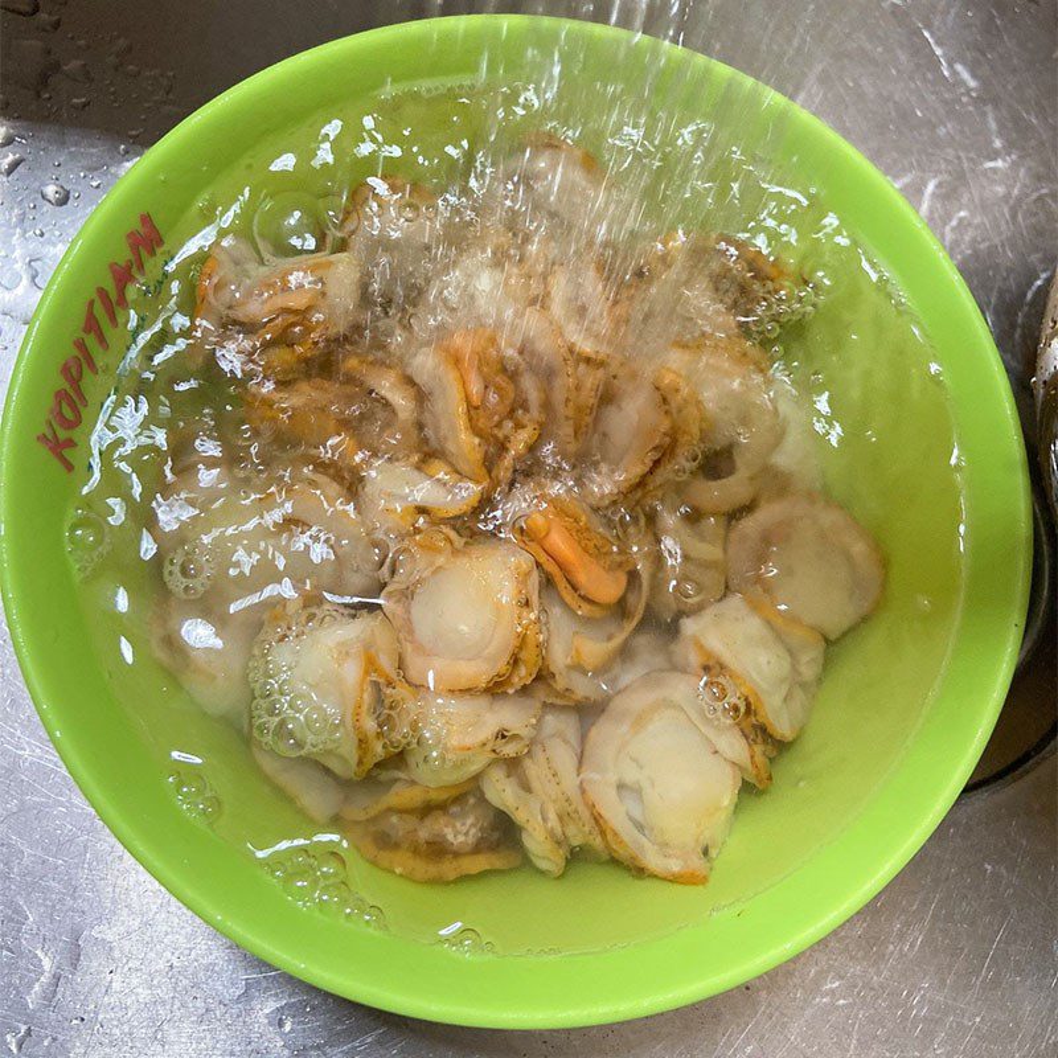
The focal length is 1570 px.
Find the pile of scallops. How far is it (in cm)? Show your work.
Position in the image: (503, 527)
Opposite edges: (349, 199), (677, 881)
Span in the image = √((677 − 349)² + (881 − 199)²) = 757 px
Real span ≈ 17.0 cm
Depth = focal length × real span / span in the image = 1570 × 17.0 / 757 = 35.3 cm
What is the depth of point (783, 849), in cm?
34.3
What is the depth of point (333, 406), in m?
0.354
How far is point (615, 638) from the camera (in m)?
0.353
